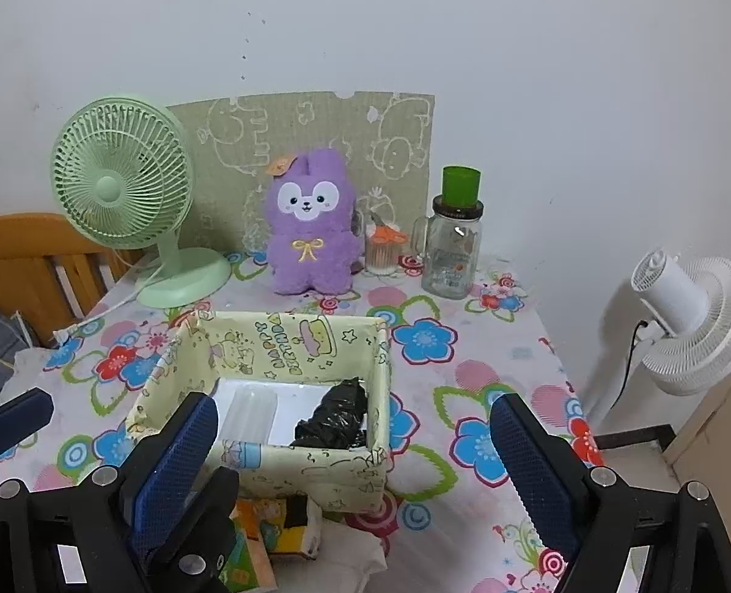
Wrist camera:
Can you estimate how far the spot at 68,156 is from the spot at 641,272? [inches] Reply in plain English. Somewhere around 36.5 inches.
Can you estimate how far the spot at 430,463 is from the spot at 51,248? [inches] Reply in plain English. Somewhere around 34.6 inches.
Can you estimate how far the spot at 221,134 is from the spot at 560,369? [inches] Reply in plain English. Somewhere around 24.7 inches.
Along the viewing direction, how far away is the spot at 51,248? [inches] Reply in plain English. It's about 24.9 inches away.
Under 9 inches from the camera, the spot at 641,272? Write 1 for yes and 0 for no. 0
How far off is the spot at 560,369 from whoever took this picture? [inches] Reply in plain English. Maybe 16.9 inches.
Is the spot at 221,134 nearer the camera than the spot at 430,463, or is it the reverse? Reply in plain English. The spot at 430,463 is closest.
